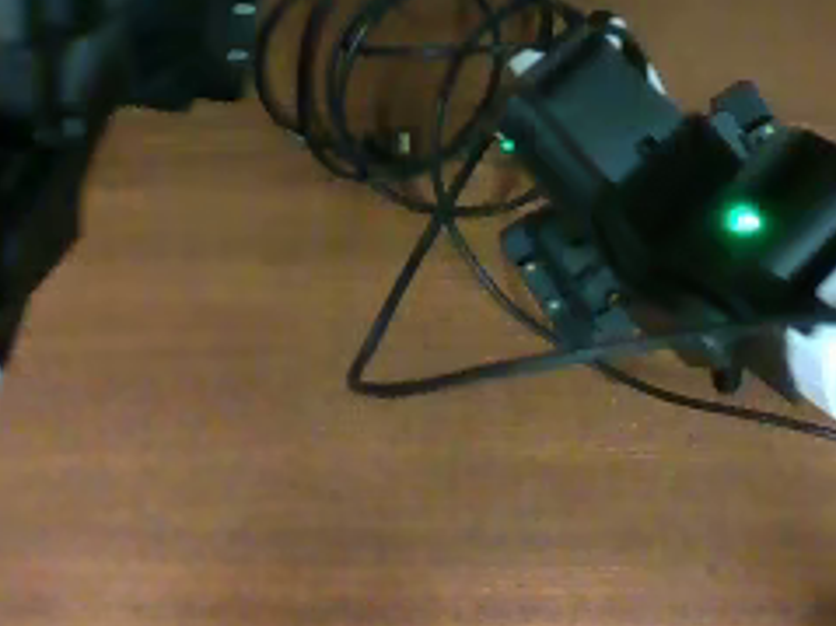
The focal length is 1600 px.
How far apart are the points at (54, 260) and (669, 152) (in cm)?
22.0
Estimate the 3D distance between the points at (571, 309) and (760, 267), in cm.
22.4
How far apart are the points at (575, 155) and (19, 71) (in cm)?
20.5
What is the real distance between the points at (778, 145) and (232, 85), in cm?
23.4
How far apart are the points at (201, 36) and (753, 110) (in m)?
0.256
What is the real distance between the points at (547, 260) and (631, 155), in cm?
15.9
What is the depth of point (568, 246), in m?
0.704
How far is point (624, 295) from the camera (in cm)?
70.6
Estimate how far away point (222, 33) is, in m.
0.650
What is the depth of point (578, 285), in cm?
70.5
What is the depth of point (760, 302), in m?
0.511
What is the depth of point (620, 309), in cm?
70.7
